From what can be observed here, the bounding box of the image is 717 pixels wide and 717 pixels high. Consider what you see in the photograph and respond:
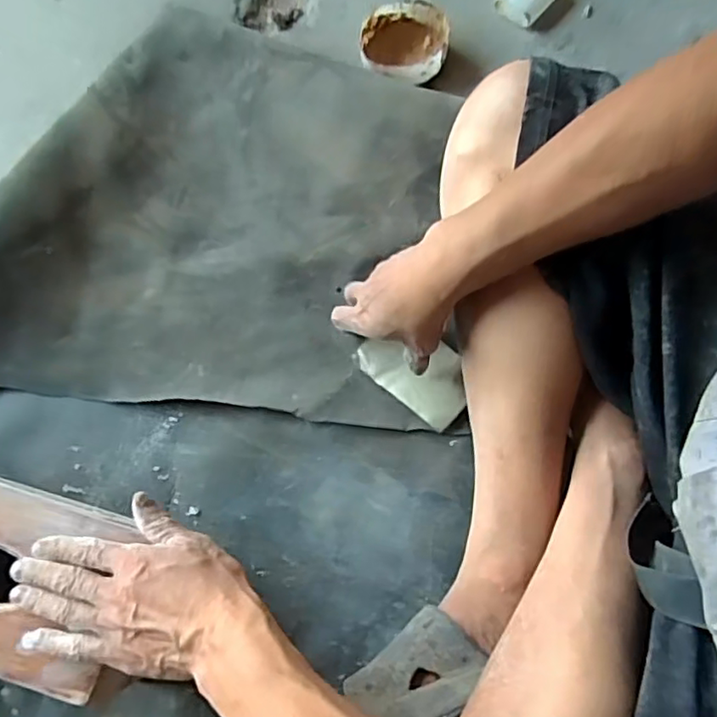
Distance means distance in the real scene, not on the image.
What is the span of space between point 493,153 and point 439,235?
0.076m

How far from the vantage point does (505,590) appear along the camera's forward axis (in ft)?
1.489

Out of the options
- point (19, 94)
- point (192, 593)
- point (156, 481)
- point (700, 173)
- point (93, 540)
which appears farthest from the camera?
point (19, 94)

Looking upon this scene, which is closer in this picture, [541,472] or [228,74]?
[541,472]

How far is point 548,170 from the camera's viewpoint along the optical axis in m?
0.390

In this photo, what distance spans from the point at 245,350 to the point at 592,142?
0.356 meters

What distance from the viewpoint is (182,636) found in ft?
1.242

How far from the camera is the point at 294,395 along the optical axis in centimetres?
57.2

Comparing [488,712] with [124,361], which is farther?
[124,361]

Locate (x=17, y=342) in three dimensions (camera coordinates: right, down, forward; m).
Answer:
(-0.316, -0.012, 0.603)

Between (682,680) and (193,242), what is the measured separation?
554 millimetres

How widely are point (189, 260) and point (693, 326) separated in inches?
18.20

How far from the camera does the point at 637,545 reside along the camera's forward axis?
43.4 cm

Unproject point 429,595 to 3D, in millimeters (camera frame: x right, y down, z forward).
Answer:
(64, 206, 513)

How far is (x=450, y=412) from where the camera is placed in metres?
0.551

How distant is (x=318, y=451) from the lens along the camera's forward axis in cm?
55.7

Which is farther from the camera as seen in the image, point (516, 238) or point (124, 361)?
point (124, 361)

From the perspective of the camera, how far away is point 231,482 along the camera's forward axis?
55.7 centimetres

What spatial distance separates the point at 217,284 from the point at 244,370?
0.092 metres

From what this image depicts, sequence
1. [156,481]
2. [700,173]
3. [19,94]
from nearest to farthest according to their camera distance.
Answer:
[700,173] < [156,481] < [19,94]

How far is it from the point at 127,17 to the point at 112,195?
258 millimetres

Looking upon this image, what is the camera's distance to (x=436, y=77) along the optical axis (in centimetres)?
68.9

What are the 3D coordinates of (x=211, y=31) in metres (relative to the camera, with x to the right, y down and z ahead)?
(-0.153, -0.348, 0.689)
